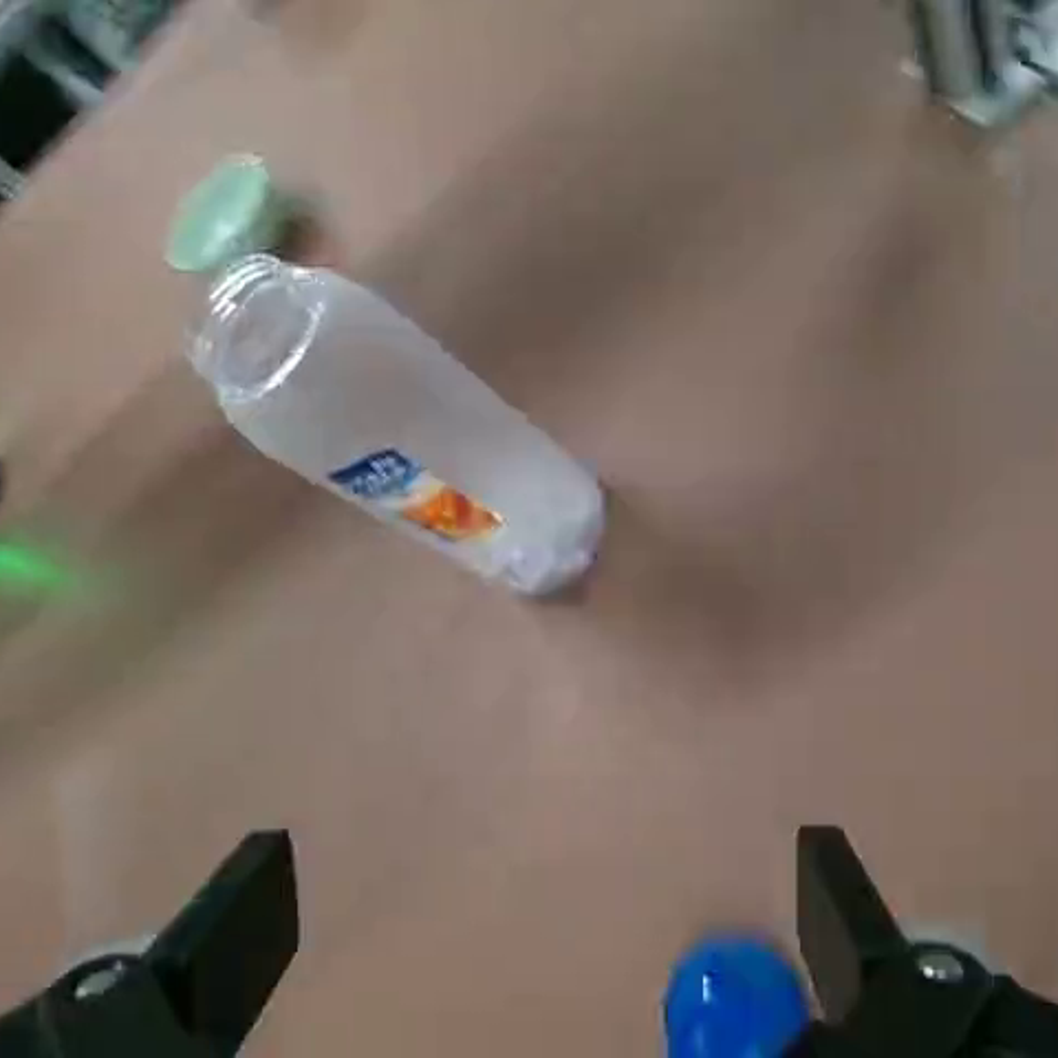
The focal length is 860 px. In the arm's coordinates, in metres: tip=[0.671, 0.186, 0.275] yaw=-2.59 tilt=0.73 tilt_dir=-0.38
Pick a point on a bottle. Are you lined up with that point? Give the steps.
Bottle: at (325, 375)
Spot straight below the gripper: (874, 890)
Gap right in the image ≈ -0.152 m
Gap up in the image ≈ 0.193 m
Image right, in the arm's axes = (cos(yaw), sin(yaw)) = (cos(-2.59), sin(-2.59)) = (-0.852, -0.524)
Image up, in the arm's axes = (-sin(yaw), cos(yaw)) = (0.524, -0.852)
Move = gap right * image right + gap up * image up = -0.152 * (-0.852, -0.524) + 0.193 * (0.524, -0.852) = (0.231, -0.085) m
Target = tip + move = (0.671, 0.186) + (0.231, -0.085) = (0.902, 0.101) m
Distance to move = sqrt(0.231^2 + (-0.085)^2) = 0.246 m
Lined up (within 0.02 m)? 0.246 >= 0.02, so no
